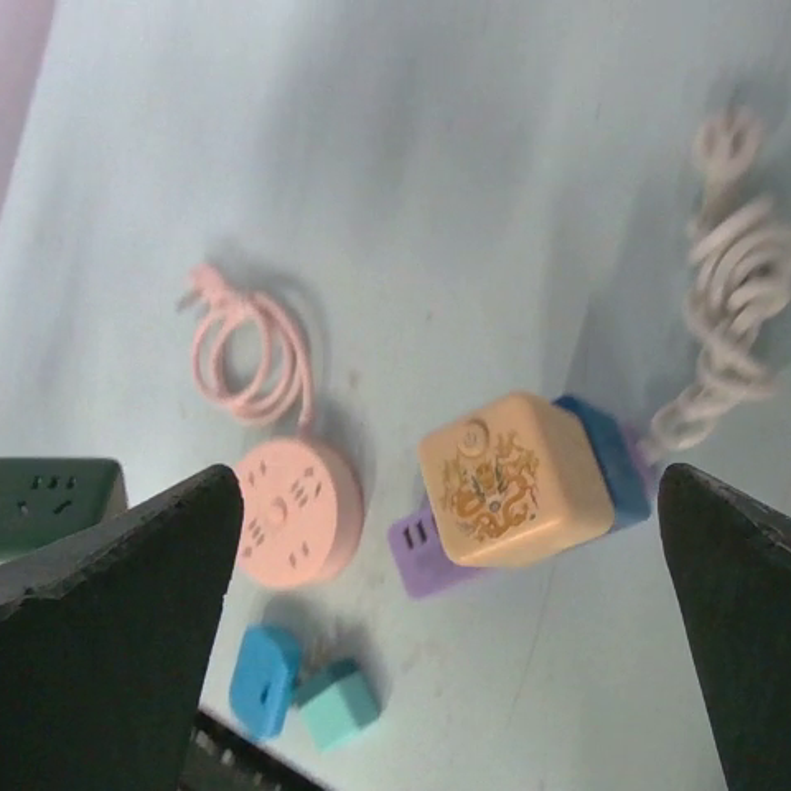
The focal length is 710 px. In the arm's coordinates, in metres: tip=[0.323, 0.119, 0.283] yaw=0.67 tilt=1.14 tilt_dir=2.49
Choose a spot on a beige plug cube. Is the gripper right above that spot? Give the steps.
Beige plug cube: at (513, 478)
Where the gripper would land: (688, 513)
Offset right in the image: about -0.036 m
Offset up in the image: about 0.009 m
Image right, in the arm's axes = (cos(yaw), sin(yaw)) = (cos(0.67), sin(0.67)) = (0.784, 0.621)
Image up, in the arm's axes = (-sin(yaw), cos(yaw)) = (-0.621, 0.784)
Move = offset right * image right + offset up * image up = -0.036 * (0.784, 0.621) + 0.009 * (-0.621, 0.784) = (-0.034, -0.015) m
Target = tip + move = (0.323, 0.119) + (-0.034, -0.015) = (0.289, 0.104) m
Distance to move = sqrt((-0.034)^2 + (-0.015)^2) = 0.037 m
Lined up (within 0.02 m)? 0.037 >= 0.02, so no
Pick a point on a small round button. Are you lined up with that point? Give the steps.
Small round button: at (475, 429)
Where the gripper would land: (688, 513)
Offset right in the image: about -0.051 m
Offset up in the image: about 0.029 m
Image right, in the arm's axes = (cos(yaw), sin(yaw)) = (cos(0.67), sin(0.67)) = (0.784, 0.621)
Image up, in the arm's axes = (-sin(yaw), cos(yaw)) = (-0.621, 0.784)
Move = offset right * image right + offset up * image up = -0.051 * (0.784, 0.621) + 0.029 * (-0.621, 0.784) = (-0.058, -0.009) m
Target = tip + move = (0.323, 0.119) + (-0.058, -0.009) = (0.265, 0.110) m
Distance to move = sqrt((-0.058)^2 + (-0.009)^2) = 0.059 m
Lined up (within 0.02 m)? 0.059 >= 0.02, so no
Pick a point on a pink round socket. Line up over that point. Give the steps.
Pink round socket: at (305, 510)
Where the gripper would land: (688, 513)
Offset right in the image: about -0.238 m
Offset up in the image: about 0.006 m
Image right, in the arm's axes = (cos(yaw), sin(yaw)) = (cos(0.67), sin(0.67)) = (0.784, 0.621)
Image up, in the arm's axes = (-sin(yaw), cos(yaw)) = (-0.621, 0.784)
Move = offset right * image right + offset up * image up = -0.238 * (0.784, 0.621) + 0.006 * (-0.621, 0.784) = (-0.190, -0.143) m
Target = tip + move = (0.323, 0.119) + (-0.190, -0.143) = (0.133, -0.024) m
Distance to move = sqrt((-0.190)^2 + (-0.143)^2) = 0.238 m
Already lined up (within 0.02 m)? 0.238 >= 0.02, so no
